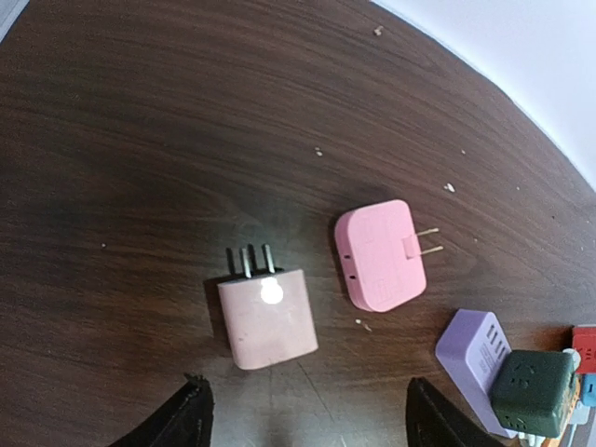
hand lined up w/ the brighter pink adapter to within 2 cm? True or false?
False.
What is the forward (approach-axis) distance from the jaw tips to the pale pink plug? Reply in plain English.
4.9 cm or so.
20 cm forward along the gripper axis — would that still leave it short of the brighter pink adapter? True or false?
False.
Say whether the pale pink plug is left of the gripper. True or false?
True.
